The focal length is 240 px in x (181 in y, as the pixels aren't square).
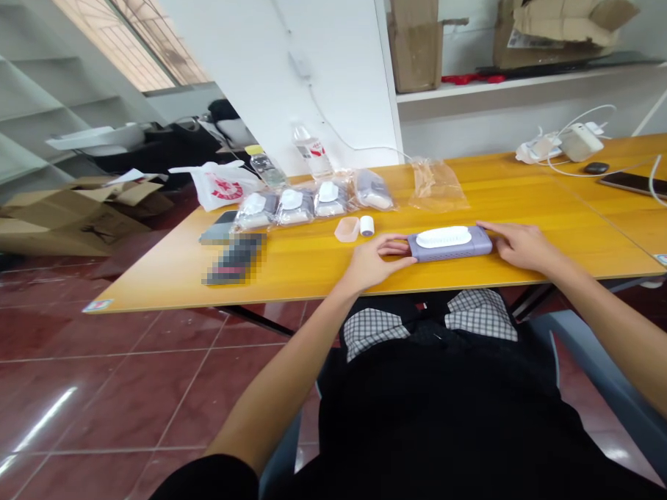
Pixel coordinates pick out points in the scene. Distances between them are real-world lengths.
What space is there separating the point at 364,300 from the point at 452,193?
395 millimetres

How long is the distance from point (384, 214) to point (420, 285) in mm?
238

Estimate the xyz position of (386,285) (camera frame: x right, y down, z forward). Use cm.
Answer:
(9.6, 8.5, 41.8)

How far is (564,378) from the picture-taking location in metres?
0.374

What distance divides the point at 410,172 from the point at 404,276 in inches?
18.47

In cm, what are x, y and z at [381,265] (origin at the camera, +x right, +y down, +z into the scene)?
(7.4, 3.3, 36.0)

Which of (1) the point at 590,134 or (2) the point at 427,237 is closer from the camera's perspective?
(2) the point at 427,237

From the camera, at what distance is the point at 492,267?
352 mm

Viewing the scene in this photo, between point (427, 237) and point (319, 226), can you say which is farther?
point (319, 226)

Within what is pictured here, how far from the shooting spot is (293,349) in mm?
336

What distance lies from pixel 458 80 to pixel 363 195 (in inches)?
19.60

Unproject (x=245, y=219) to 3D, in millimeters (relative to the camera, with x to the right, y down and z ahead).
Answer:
(-193, -93, 610)

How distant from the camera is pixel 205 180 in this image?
76.2 cm

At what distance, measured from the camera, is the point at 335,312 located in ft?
1.168

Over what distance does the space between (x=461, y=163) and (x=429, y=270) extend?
0.517 meters

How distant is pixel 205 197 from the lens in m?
0.777

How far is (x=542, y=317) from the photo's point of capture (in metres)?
0.399

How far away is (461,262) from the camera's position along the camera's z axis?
1.226ft

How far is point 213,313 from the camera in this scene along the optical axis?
1596 millimetres

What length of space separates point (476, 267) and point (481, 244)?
0.055 m
